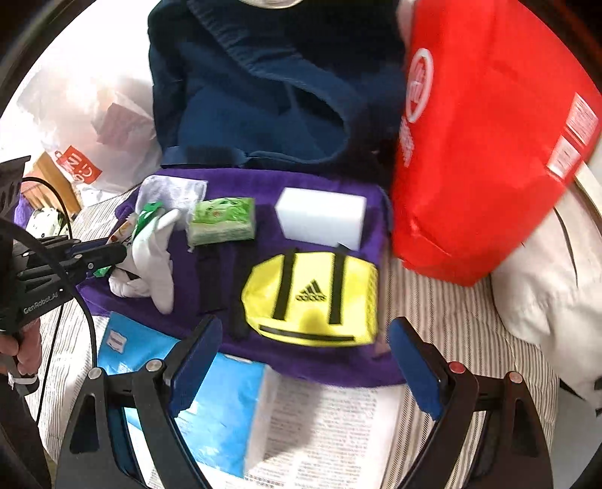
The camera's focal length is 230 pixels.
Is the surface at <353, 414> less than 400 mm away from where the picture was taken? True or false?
true
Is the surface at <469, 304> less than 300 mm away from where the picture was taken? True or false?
true
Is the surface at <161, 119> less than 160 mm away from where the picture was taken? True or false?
false
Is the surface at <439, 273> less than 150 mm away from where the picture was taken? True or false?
false
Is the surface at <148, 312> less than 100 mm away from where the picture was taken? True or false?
false
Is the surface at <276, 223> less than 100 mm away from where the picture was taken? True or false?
false
